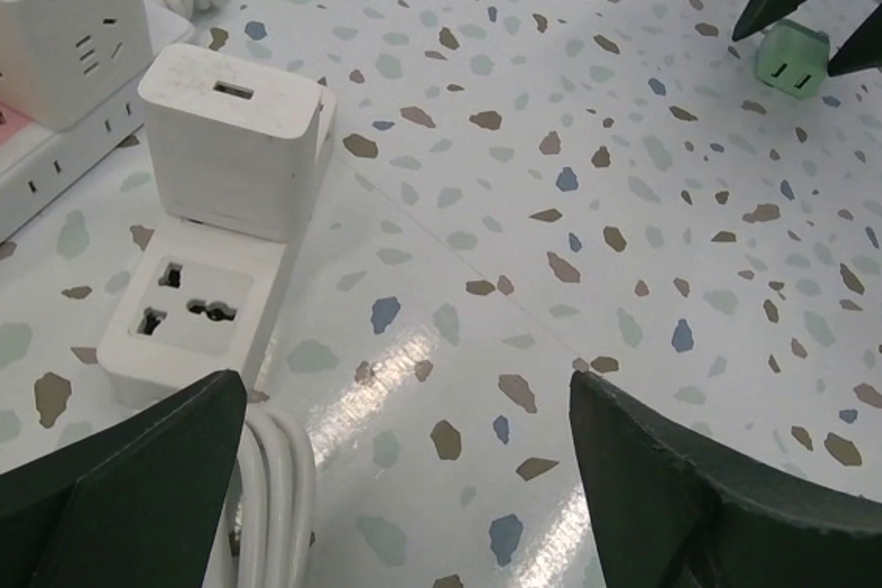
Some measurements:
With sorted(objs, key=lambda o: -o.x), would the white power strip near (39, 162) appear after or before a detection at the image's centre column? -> after
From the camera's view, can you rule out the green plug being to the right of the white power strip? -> no
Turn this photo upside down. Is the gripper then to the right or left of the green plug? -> right
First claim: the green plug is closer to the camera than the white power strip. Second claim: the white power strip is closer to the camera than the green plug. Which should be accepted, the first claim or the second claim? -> the second claim
